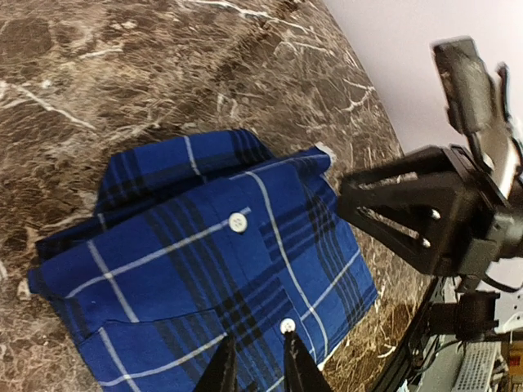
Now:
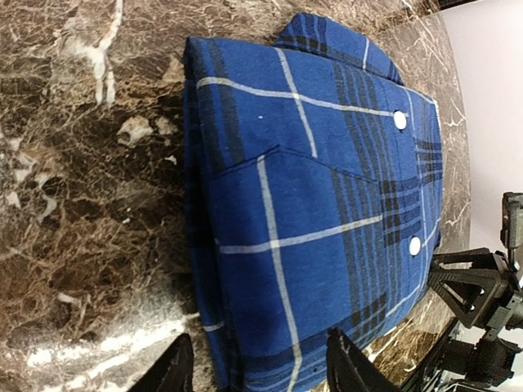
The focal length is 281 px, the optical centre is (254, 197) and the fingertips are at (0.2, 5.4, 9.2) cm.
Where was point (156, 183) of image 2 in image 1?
[52, 315]
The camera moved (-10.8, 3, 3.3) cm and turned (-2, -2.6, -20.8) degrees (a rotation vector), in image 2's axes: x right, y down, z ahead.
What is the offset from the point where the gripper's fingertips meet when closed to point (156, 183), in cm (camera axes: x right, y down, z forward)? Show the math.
In image 1: (52, 315)
Lens distortion: too large to triangulate
Depth ≈ 12.4 cm
Right of the camera ≈ -4.5 cm
Down from the camera ≈ -0.6 cm
Offset = (right, down, depth) − fingertips = (-4.5, -0.6, 12.4) − (0.2, 5.4, 9.2) = (-4.7, -6.0, 3.2) cm
Is that point where the fingertips would close? no
